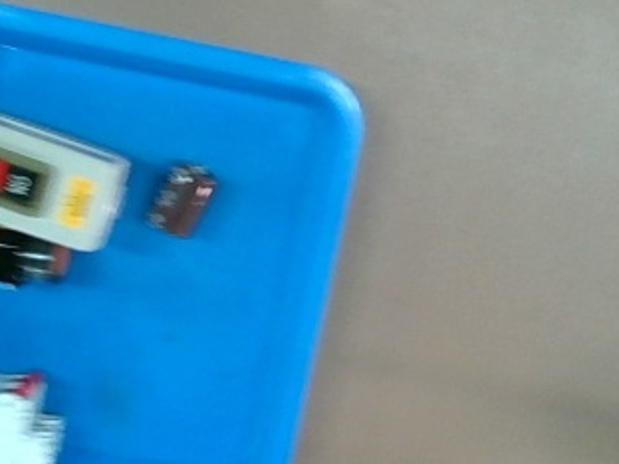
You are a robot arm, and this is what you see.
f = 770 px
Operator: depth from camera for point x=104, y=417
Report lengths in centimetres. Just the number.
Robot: 52.0
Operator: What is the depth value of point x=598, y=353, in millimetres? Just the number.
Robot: 536
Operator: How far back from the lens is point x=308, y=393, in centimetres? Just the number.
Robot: 52.7
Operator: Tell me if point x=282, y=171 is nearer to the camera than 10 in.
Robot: No
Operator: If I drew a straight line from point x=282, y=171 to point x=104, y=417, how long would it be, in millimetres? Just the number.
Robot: 210
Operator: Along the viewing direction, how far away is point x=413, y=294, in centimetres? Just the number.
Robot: 51.8
